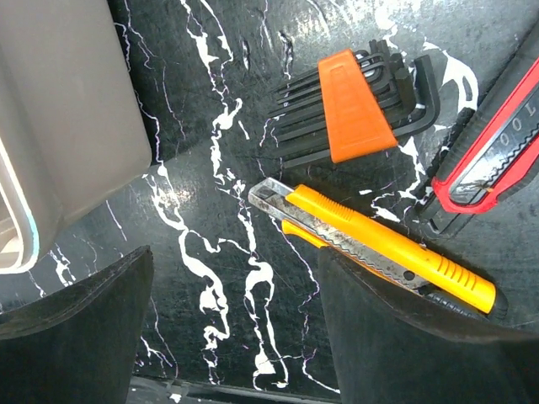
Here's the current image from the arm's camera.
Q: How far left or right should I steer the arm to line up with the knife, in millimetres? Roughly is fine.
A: right: 83 mm
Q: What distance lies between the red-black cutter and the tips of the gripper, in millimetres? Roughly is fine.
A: 129 mm
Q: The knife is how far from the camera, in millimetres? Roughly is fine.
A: 184 mm
